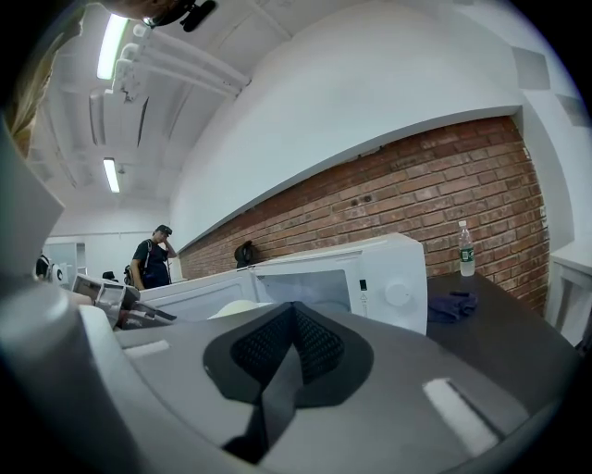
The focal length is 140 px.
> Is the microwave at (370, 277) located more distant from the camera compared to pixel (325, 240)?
no
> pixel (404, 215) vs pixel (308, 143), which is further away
pixel (308, 143)
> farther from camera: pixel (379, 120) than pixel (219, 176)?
no
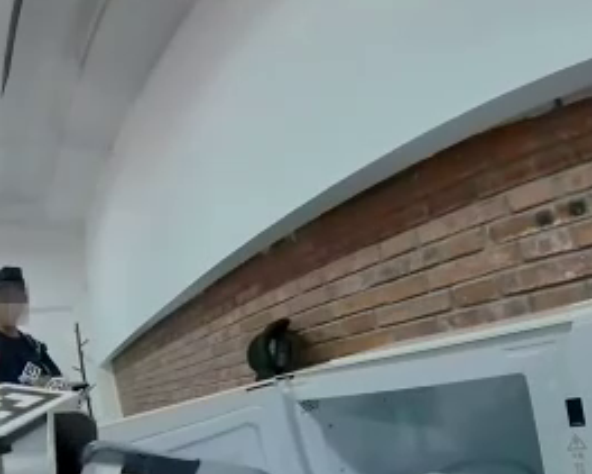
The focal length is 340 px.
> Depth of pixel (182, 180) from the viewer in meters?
approx. 1.687m
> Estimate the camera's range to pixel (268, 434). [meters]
approx. 0.357m
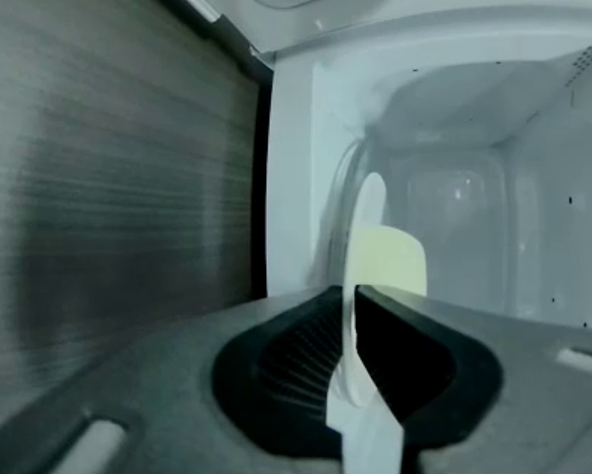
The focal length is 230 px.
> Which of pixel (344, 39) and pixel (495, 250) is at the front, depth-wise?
pixel (344, 39)
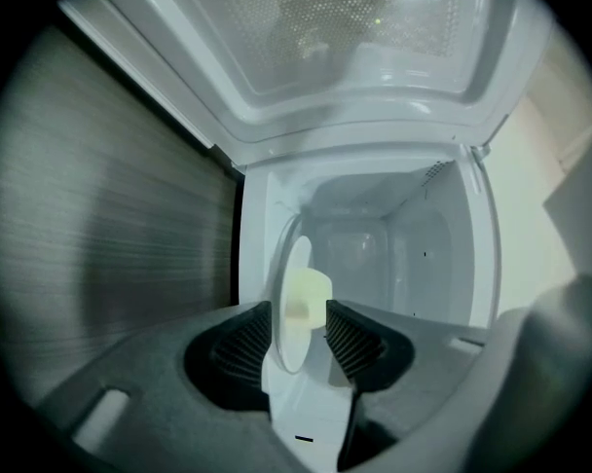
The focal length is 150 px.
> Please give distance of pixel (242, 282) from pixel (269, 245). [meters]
approx. 0.044m
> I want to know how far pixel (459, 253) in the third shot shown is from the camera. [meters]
approx. 0.284m
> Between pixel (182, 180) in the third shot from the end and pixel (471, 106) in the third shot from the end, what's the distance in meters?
approx. 1.366m
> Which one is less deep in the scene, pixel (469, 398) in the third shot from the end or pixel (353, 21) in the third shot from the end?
pixel (469, 398) in the third shot from the end
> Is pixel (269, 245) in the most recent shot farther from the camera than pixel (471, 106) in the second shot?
no
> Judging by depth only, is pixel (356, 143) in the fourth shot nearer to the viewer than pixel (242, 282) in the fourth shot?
yes
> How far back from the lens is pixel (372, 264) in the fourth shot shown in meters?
approx. 0.326m
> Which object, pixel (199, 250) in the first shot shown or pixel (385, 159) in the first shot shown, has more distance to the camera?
pixel (199, 250) in the first shot shown
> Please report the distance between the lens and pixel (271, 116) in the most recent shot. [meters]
approx. 0.084m
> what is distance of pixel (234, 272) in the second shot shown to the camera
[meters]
approx. 1.516m
